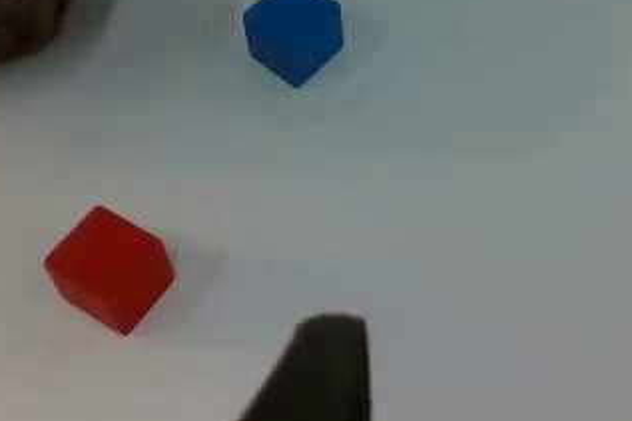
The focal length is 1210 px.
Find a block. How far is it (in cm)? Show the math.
Location: (112, 270)
Endpoints: (70, 234), (152, 304)
Size in pixels = √((152 - 70)² + (304 - 234)²) = 108 px
Physical size ≈ 3.8 cm
Distance = focal length · physical size / size in pixels = 1210 · 3.8 / 108 = 42.6 cm
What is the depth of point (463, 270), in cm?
43.9
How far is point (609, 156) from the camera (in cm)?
46.9
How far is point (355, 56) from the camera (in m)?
0.51
